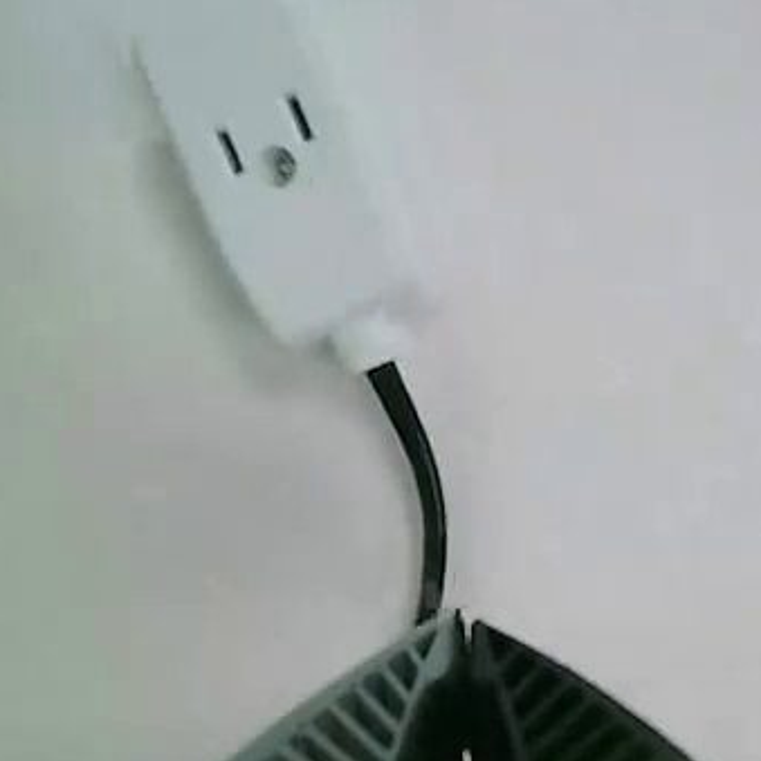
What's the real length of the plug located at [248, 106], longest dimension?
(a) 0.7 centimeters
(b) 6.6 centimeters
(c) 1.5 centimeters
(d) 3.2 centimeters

(b)

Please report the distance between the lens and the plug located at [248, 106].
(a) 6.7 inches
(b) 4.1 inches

(a)

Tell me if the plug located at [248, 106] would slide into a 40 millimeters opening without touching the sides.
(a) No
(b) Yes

(b)

